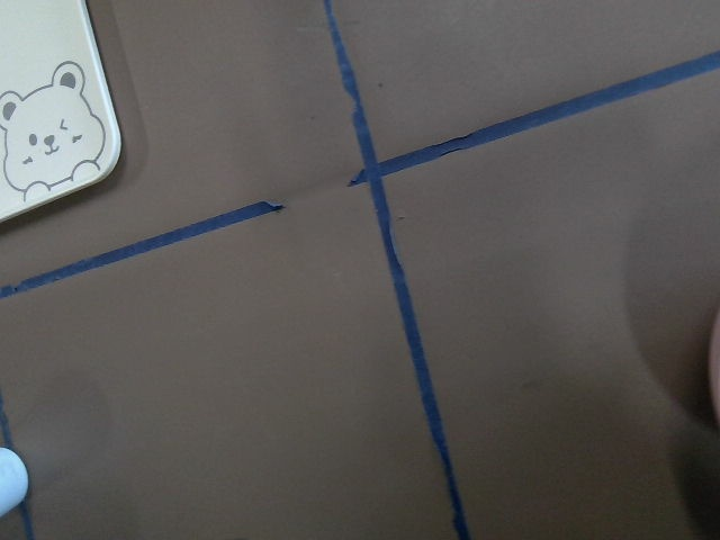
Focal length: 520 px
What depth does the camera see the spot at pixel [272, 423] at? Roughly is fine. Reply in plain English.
Maybe 41 cm.
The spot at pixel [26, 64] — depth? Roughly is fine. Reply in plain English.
Depth: 45 cm.
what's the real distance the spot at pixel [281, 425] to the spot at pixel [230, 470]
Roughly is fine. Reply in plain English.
Approximately 6 cm.
